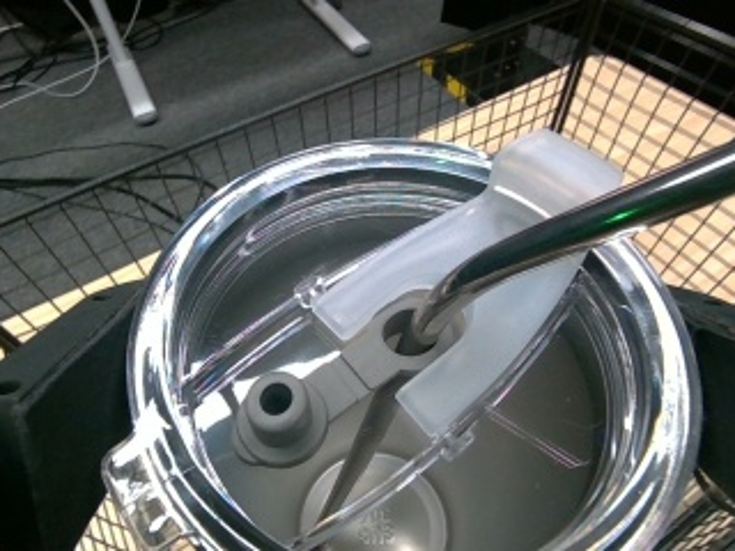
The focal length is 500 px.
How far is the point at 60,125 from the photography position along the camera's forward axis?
150.8cm

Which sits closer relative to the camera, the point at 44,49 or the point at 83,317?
the point at 83,317

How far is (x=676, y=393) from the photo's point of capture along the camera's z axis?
7.9 cm

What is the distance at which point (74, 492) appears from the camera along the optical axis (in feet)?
0.22

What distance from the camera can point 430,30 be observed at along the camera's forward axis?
176.0 cm

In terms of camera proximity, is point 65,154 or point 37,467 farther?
point 65,154

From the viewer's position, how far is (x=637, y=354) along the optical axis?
0.288 ft

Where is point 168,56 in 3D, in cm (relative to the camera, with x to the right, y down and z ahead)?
(-70.2, -77.4, 173.2)

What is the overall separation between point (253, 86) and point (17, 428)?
1.71m

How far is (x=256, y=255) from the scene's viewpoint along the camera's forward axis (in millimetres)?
111

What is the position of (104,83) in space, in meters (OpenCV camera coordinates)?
(-0.880, -0.641, 1.633)

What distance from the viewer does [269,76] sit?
163.6cm

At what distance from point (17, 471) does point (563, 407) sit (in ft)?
0.30

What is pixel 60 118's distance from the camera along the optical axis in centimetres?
152.9

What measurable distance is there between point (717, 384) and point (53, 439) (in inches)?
3.74

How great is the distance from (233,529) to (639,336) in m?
0.07

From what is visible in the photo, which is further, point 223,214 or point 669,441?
point 223,214
